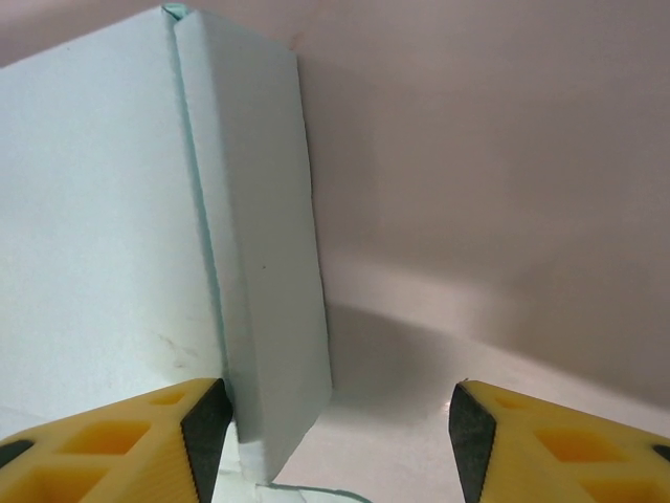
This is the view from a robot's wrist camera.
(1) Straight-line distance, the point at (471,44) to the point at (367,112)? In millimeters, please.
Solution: 28 mm
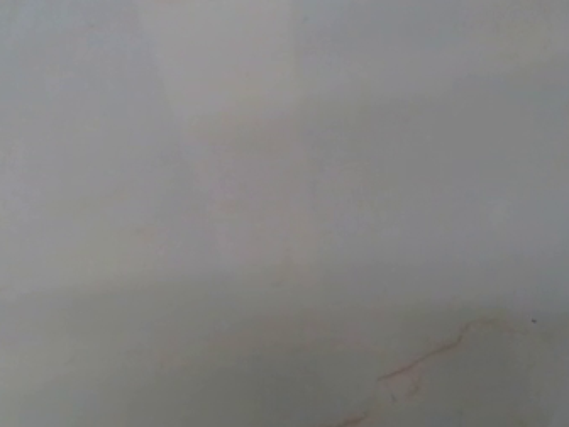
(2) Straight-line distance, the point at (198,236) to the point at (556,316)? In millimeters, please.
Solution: 106 mm
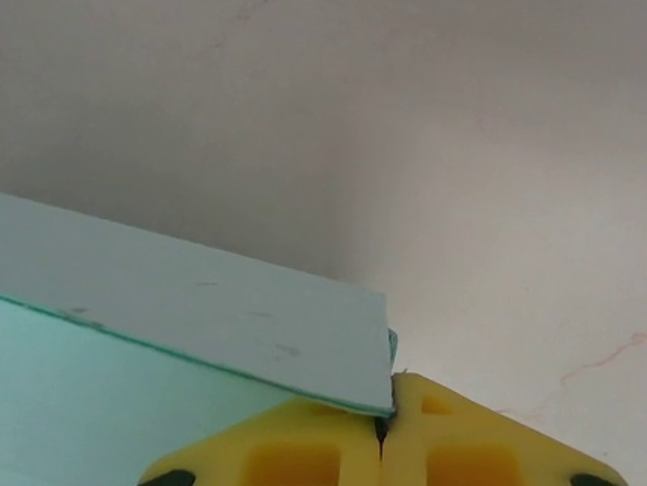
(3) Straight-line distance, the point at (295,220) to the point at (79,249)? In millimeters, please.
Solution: 96 mm
